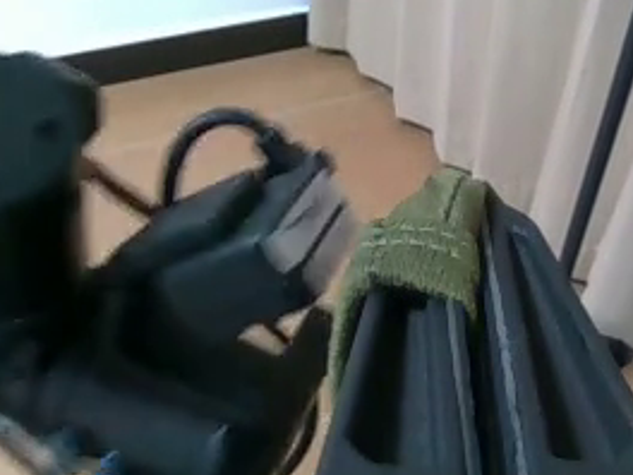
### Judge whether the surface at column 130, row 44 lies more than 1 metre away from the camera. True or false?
true

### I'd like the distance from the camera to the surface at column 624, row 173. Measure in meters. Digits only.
1.07

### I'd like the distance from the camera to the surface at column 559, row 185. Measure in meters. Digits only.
1.15

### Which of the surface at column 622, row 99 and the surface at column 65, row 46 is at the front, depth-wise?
surface at column 622, row 99

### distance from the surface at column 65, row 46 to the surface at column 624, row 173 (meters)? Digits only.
1.32

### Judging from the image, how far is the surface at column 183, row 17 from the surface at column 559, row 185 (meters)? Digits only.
1.10

